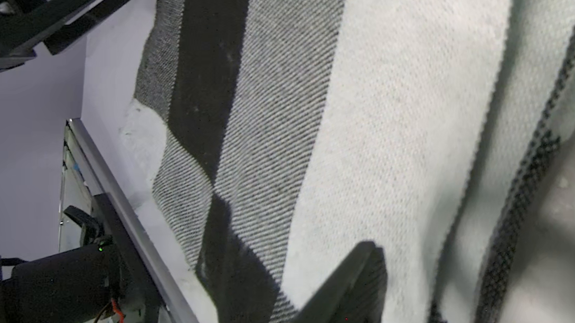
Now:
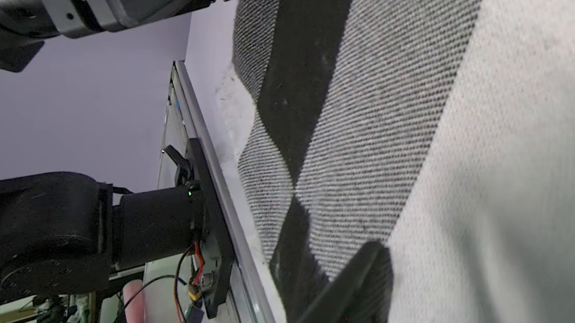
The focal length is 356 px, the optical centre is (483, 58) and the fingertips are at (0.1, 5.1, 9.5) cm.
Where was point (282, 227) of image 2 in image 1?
[204, 229]
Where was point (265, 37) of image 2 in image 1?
[171, 55]
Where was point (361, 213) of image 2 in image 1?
[276, 178]
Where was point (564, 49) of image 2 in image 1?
out of view
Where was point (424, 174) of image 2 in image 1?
[324, 124]
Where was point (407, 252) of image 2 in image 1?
[316, 192]
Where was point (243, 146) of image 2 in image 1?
[156, 170]
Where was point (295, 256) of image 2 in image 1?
[220, 247]
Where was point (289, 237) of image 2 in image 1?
[213, 234]
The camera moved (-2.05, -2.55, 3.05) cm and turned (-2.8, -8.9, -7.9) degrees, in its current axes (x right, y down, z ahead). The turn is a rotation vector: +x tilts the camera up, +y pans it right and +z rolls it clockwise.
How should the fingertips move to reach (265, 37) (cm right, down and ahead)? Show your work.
In image 1: (171, 55)
Lens distortion: small
Without the rotation = (171, 55) rotated by (2.8, 8.9, 7.9) degrees = (261, 4)
Disparity in y = 4 − 37 = -33 px
Pixels from centre = 4 − 58 = -54 px
Depth = (focal length × move down − pixels from centre × move ahead) ÷ disparity = (356 × (-2.55) − (-54) × 3.05) ÷ (-33) = (-907.8 − (-164.7)) ÷ (-33) = -743.1 ÷ (-33) = 22.5 cm
Right of the camera = (x − centre x) × depth ÷ focal length = (265 − 483) × 22.5 ÷ 356 = -13.8 cm
Down from the camera = (y − centre y) × depth ÷ focal length = (37 − 58) × 22.5 ÷ 356 = -1.3 cm
Offset = (right, down, depth) − fingertips = (-13.8, -1.3, 22.5) − (0.1, 5.1, 9.5) = (-13.9, -6.4, 13.0) cm
Between the fingers? no
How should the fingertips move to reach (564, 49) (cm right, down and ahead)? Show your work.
In image 1: out of view, so can't triangulate
Estimated depth ≈ 8.3 cm
Right of the camera = (x − centre x) × depth ÷ focal length = (564 − 483) × 8.3 ÷ 356 = 1.9 cm
Down from the camera = (y − centre y) × depth ÷ focal length = (49 − 58) × 8.3 ÷ 356 = -0.2 cm
Offset = (right, down, depth) − fingertips = (1.9, -0.2, 8.3) − (0.1, 5.1, 9.5) = (1.8, -5.3, -1.2) cm
Between the fingers? no
